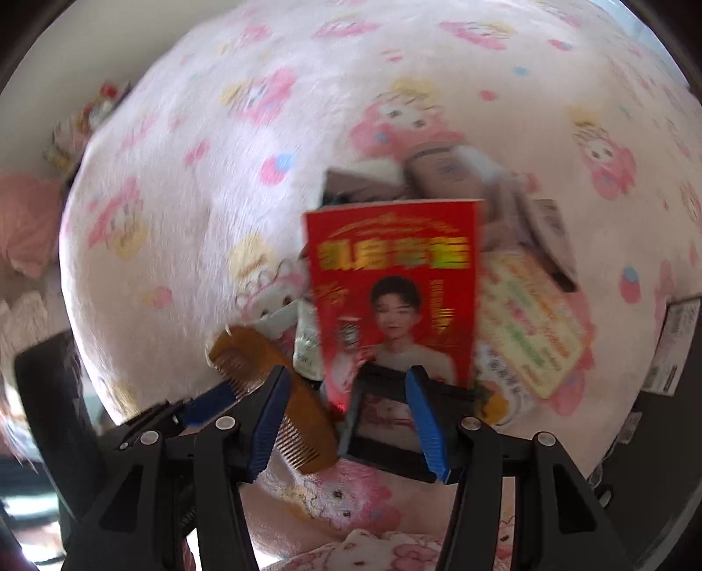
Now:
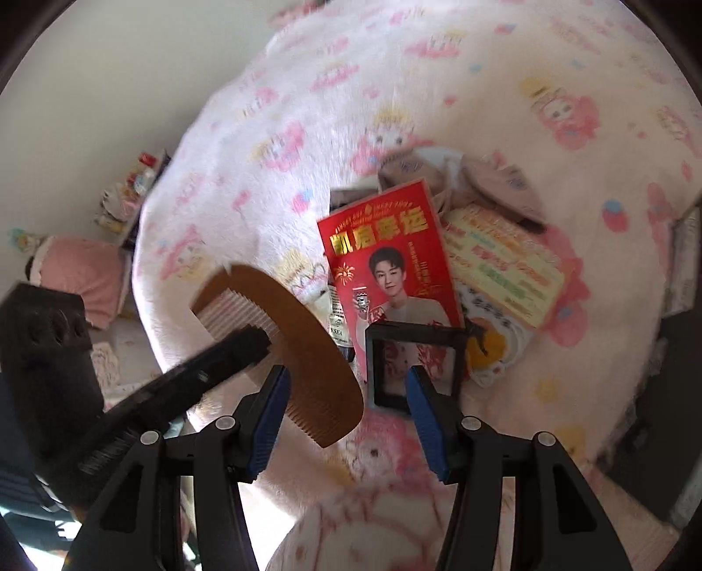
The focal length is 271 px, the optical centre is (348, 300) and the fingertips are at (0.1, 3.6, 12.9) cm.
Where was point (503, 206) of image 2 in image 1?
[547, 255]
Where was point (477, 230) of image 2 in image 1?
[515, 281]
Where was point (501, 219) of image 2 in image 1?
[543, 272]
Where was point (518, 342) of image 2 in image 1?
[520, 409]
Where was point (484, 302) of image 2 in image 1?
[501, 366]
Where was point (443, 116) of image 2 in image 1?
[478, 110]
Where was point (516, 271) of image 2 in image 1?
[542, 337]
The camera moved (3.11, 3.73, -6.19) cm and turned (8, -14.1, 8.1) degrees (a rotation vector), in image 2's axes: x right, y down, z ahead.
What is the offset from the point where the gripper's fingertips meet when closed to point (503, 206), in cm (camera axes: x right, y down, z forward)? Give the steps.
Same point in image 1: (547, 255)
Lens distortion: too large to triangulate
Depth: about 17.3 cm
Right of the camera: about 11.9 cm
Down from the camera: about -7.2 cm
From the fingertips = (right, down, depth) - fingertips = (11.9, -7.2, 17.3) - (0.1, 3.6, 12.9) = (11.8, -10.8, 4.4) cm
Between the fingers? no
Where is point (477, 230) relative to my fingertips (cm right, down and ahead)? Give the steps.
Same point in image 1: (515, 281)
Lens distortion: significant, but it mostly cancels in the depth
Corrected for the turn = (515, 281) rotated by (-8, 14.1, -8.1) degrees = (621, 285)
Parallax in x = 621 - 477 = 144 px
Pixels from centre = 621 - 348 = 273 px
Depth = (focal length * move right - pixels from centre * move ahead) / parallax = (271 * 3.11 - 273 * (-6.19)) / 144 = (842.81 - (-1689.87)) / 144 = 2532.68 / 144 = 17.6 cm
Right of the camera: about 9.3 cm
Down from the camera: about -5.0 cm
From the fingertips = (right, down, depth) - fingertips = (9.3, -5.0, 17.6) - (0.1, 3.6, 12.9) = (9.2, -8.6, 4.7) cm
Between the fingers? no
